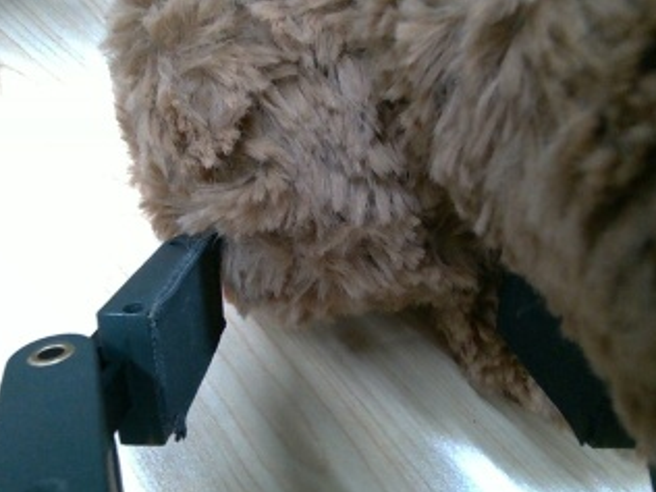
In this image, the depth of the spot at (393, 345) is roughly 14 cm.
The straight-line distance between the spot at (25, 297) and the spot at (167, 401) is 9 cm.
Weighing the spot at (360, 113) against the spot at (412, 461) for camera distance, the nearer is the spot at (360, 113).
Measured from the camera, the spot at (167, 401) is 7 cm away.
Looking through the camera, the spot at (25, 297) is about 14 cm away.
